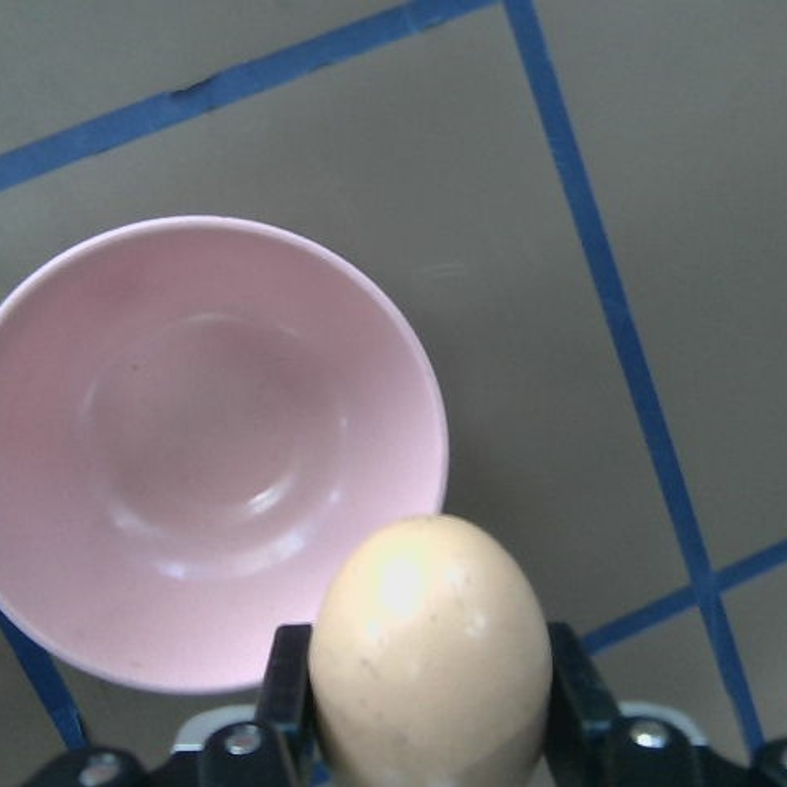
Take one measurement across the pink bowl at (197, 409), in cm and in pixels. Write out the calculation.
Actual span ≈ 13.2 cm
Edge pixels: (3, 610), (360, 273)
Span in the image = √((360 − 3)² + (610 − 273)²) = 491 px
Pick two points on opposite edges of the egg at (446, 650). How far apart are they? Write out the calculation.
Actual span ≈ 4.4 cm
Edge pixels: (310, 650), (550, 650)
Span in the image = 550 − 310 = 240 px
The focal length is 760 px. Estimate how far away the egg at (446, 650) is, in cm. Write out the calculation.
Depth = focal length × actual span ÷ span in the image = 760 × 4.4 ÷ 240 = 13.9 cm
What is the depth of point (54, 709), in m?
0.27
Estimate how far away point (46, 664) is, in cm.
26.4
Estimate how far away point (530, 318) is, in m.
0.27
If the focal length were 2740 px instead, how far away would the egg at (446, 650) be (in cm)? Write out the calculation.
Depth = focal length × actual span ÷ span in the image = 2740 × 4.4 ÷ 240 = 50.2 cm
